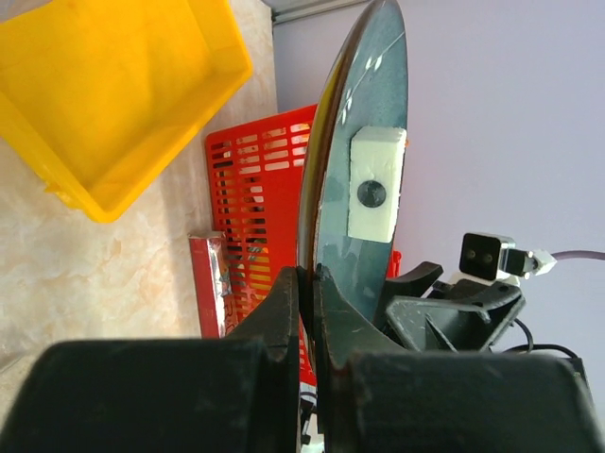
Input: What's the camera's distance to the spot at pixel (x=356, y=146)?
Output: The spot at pixel (x=356, y=146) sits about 0.204 metres away.
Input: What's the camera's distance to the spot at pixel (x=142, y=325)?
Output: The spot at pixel (x=142, y=325) sits about 0.483 metres away.
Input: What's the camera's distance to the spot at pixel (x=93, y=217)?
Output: The spot at pixel (x=93, y=217) sits about 0.357 metres away.
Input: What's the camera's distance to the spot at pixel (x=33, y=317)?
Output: The spot at pixel (x=33, y=317) sits about 0.364 metres away.
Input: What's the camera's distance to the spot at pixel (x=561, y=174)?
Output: The spot at pixel (x=561, y=174) sits about 0.649 metres away.
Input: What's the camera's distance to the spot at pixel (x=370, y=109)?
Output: The spot at pixel (x=370, y=109) sits about 0.205 metres away.
